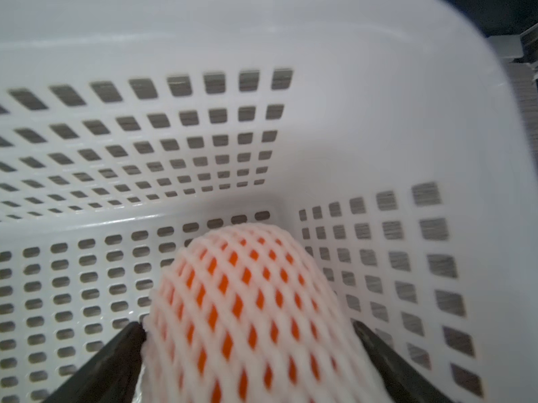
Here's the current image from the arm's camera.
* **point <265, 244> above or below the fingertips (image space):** above
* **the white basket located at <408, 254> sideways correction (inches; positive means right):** 2.1
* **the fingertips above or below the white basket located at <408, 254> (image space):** below
